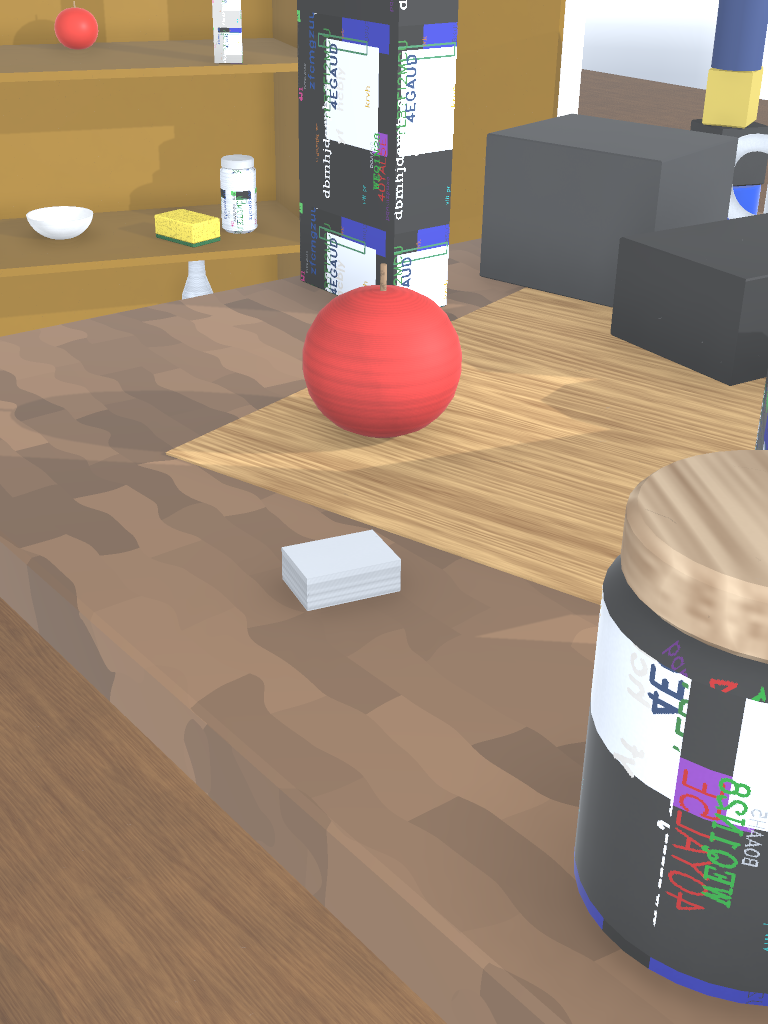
(1) Would you say the box near (593, 197) sits under 1000 millimetres away from the camera?
a. No b. Yes
Solution: b
(2) Depth estimate for point (566, 482), please.
a. 213 millimetres b. 484 millimetres c. 321 millimetres
Solution: b
(3) I'd like to know the distance between the box near (593, 197) and the block near (732, 97).
a. 191 millimetres b. 92 millimetres
Solution: a
(4) how far between point (647, 868) and point (625, 901)
Solution: 12 millimetres.
(5) Is the block near (732, 97) more in the foreground than point (10, 686)?
a. Yes b. No
Solution: a
